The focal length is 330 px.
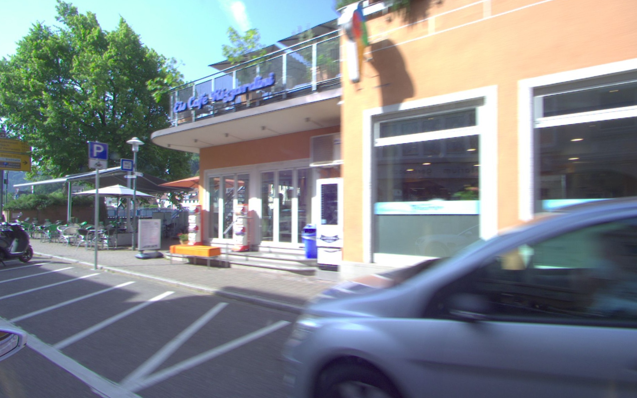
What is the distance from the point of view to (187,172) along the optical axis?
1014 inches

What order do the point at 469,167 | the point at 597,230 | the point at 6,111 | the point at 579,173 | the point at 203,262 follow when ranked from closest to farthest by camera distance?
the point at 597,230
the point at 203,262
the point at 579,173
the point at 469,167
the point at 6,111

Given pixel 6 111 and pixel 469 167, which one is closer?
pixel 469 167

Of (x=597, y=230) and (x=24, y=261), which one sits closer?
(x=597, y=230)

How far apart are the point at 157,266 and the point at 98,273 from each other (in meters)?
1.26

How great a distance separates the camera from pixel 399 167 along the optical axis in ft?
24.1

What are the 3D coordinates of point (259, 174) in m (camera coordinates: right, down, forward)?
(-1.67, -0.67, 9.23)

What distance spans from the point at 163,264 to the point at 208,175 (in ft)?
9.79

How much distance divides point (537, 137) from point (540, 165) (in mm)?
382

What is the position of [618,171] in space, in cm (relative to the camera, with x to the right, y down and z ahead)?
(843, -75, 926)

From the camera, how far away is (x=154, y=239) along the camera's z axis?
10.4 meters

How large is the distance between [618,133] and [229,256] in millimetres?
10316

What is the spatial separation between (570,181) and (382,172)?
752cm

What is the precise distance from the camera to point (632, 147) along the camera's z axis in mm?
7772

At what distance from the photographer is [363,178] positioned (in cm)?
588

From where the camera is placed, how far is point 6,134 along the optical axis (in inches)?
816

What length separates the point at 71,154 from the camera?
1777 centimetres

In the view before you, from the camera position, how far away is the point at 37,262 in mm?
9085

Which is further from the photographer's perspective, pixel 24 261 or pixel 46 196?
pixel 46 196

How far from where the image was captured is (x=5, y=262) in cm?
887

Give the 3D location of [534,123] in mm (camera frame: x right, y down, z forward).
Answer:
(2998, -1014, 4593)

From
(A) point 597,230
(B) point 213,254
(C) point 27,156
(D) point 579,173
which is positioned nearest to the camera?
(A) point 597,230

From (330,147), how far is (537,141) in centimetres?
389
